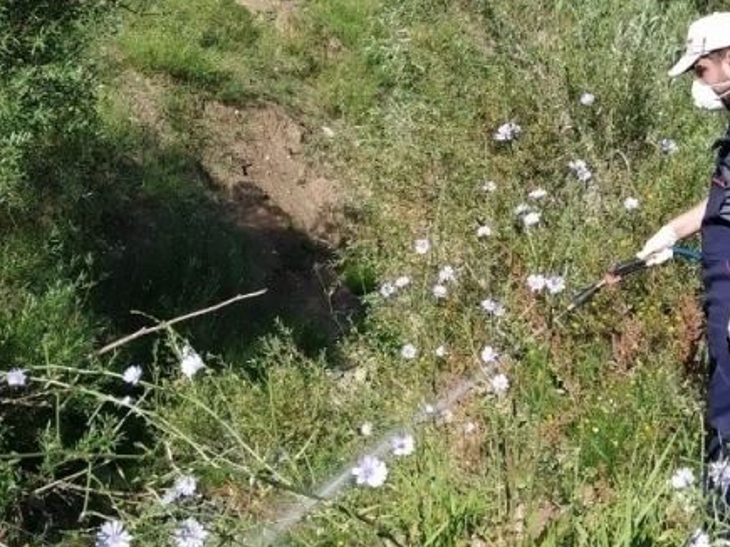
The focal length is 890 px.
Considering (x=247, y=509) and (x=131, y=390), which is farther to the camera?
(x=131, y=390)

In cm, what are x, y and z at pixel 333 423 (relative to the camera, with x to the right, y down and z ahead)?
(-14, 70, 421)

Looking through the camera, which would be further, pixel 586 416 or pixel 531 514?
pixel 586 416

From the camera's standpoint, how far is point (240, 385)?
186 inches

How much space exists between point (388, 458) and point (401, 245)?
2.95 meters

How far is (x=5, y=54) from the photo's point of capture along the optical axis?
443 centimetres

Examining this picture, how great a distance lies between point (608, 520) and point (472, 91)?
616cm

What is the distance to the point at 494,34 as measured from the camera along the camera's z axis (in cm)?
887

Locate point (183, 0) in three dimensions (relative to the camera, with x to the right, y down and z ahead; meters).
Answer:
(-2.32, -3.53, 11.70)

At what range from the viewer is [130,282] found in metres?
7.83

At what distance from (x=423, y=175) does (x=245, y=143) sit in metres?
4.29

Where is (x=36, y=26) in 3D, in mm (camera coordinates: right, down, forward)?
(-1620, -1234, 4580)

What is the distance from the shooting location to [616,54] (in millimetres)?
7132

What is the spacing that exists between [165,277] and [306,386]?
3.58 meters

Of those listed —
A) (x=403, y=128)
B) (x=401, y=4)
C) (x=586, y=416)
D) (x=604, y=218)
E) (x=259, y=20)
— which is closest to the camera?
(x=586, y=416)

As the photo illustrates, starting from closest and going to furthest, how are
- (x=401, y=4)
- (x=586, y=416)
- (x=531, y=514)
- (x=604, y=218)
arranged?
(x=531, y=514), (x=586, y=416), (x=604, y=218), (x=401, y=4)

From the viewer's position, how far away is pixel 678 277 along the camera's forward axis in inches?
182

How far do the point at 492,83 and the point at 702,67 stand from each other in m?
4.61

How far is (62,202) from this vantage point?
7.25 metres

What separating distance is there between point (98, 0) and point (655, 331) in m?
3.44

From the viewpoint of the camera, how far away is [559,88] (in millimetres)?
7099

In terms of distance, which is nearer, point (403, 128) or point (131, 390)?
point (131, 390)

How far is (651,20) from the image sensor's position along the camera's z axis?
825 cm
